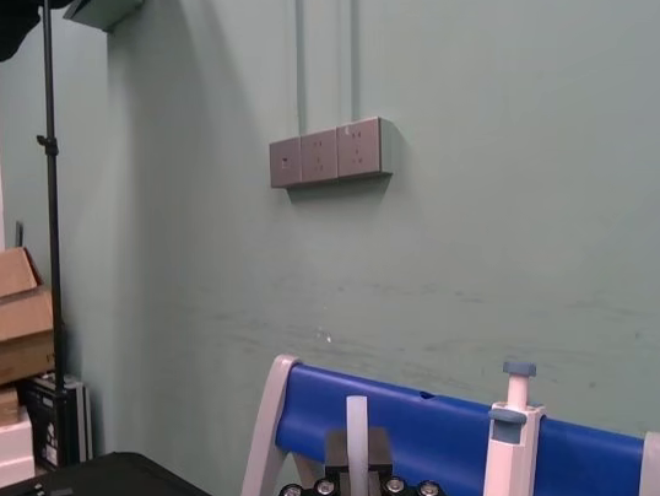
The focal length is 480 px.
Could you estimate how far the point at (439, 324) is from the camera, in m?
The point at (439, 324) appears at a camera distance of 0.741 m.
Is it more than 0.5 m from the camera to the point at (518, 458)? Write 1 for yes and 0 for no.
0
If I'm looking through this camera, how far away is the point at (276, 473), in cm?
The point at (276, 473) appears at a camera distance of 39.4 cm.
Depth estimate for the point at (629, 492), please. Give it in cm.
In this image, the depth of the point at (629, 492) is roughly 24.3 cm.
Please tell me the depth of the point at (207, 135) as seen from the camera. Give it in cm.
The point at (207, 135) appears at a camera distance of 114.2 cm.
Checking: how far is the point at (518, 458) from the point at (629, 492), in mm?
The direct distance between the point at (518, 458) and the point at (629, 492) works out to 57 mm.
